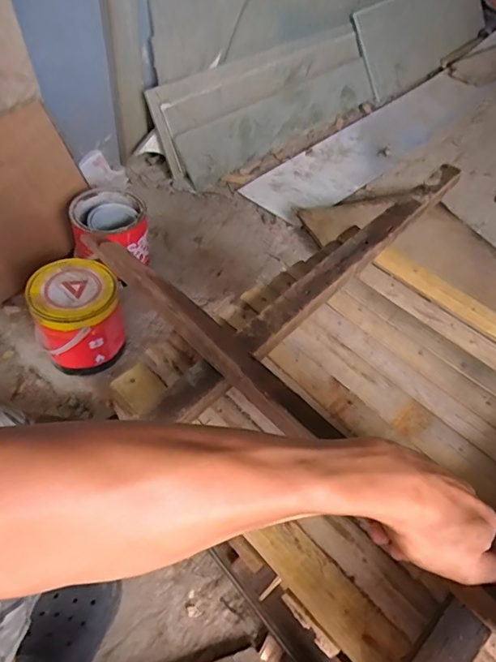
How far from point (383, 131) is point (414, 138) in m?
0.105

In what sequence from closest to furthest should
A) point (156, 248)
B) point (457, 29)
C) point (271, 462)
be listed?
point (271, 462) < point (156, 248) < point (457, 29)

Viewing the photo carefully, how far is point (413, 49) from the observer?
6.107ft

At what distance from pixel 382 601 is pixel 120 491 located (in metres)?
0.243

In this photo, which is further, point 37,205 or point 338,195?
point 338,195

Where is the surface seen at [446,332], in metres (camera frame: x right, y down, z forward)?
(0.213, 0.001, 0.516)

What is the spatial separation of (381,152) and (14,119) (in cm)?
105.8

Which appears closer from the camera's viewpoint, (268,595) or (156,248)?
(268,595)

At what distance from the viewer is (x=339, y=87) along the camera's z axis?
164.1 cm

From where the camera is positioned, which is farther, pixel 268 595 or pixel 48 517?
pixel 268 595

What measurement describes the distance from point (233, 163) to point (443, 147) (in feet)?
2.379

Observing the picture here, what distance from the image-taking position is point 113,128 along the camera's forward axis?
1.287 meters

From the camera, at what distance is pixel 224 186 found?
1.349m

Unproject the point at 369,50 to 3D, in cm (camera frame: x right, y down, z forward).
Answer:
(44.4, -102.0, 175.3)

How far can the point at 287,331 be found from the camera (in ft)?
1.588

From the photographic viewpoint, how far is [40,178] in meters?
0.982

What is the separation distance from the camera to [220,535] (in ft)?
0.801

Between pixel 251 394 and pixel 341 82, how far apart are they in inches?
61.89

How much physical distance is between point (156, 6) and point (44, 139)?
50.4 cm

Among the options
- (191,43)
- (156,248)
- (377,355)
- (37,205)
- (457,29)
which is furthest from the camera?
(457,29)

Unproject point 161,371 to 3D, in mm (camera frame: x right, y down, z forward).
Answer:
(-82, 38, 457)

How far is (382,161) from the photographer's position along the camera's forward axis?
1.493 metres

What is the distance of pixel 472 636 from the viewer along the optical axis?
1.051ft
